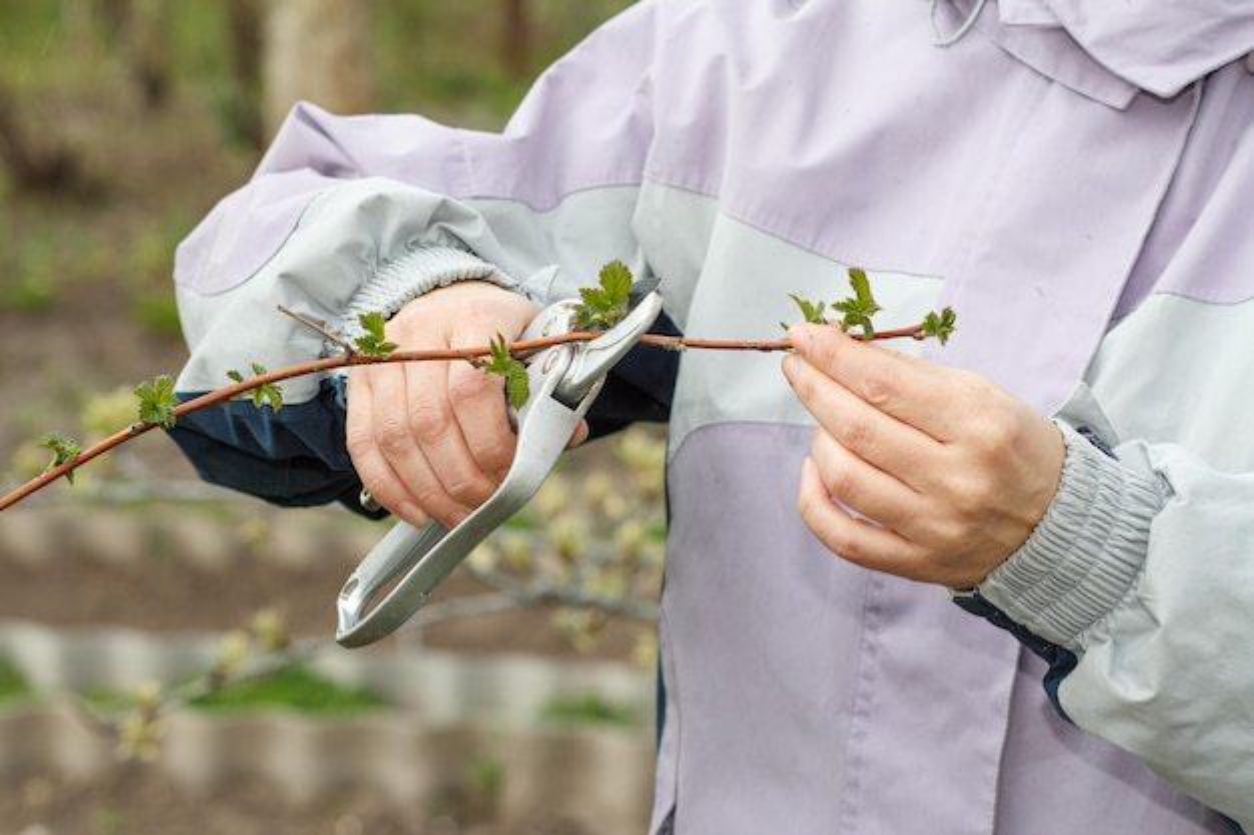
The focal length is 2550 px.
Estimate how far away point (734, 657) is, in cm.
127.1
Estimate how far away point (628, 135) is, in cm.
131.0
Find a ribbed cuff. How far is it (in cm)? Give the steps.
Pixel: (1078, 547)
Opposite edges: (1032, 631), (1124, 467)
Size in the image = sqrt((1124 - 1032)^2 + (631 - 467)^2) = 188 px
Real size: about 7.8 cm
Distance from the camera = focal length * real size / size in the image = 2550 * 7.8 / 188 = 105.8 cm
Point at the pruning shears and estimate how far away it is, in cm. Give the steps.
Pixel: (523, 477)
Opposite edges: (347, 645), (648, 289)
Size in the image = sqrt((648 - 347)^2 + (645 - 289)^2) = 466 px
Real size: about 20.5 cm
Distance from the camera = focal length * real size / size in the image = 2550 * 20.5 / 466 = 112.2 cm
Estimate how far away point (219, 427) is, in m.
1.26
